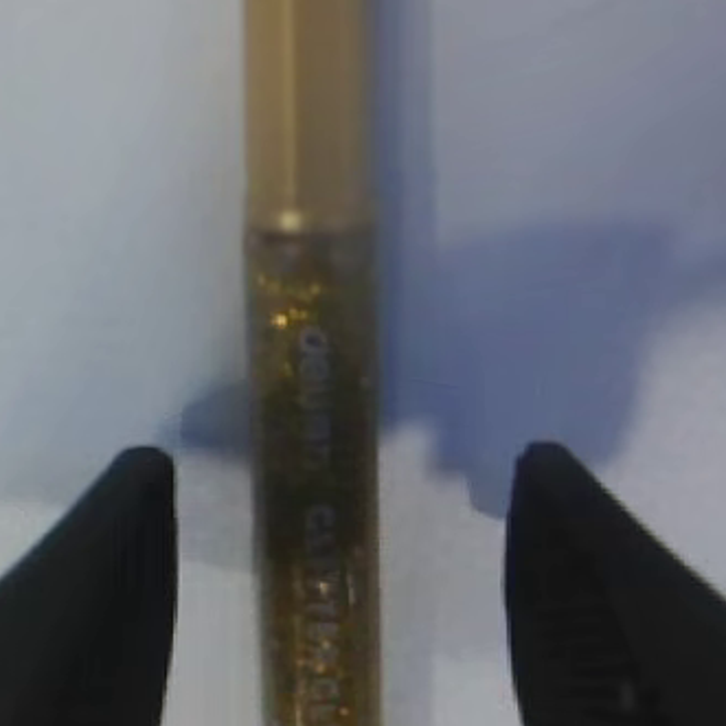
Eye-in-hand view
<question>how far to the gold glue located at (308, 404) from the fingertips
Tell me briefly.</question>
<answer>From the fingertips, the distance to the gold glue located at (308, 404) comes to 1.4 centimetres.</answer>
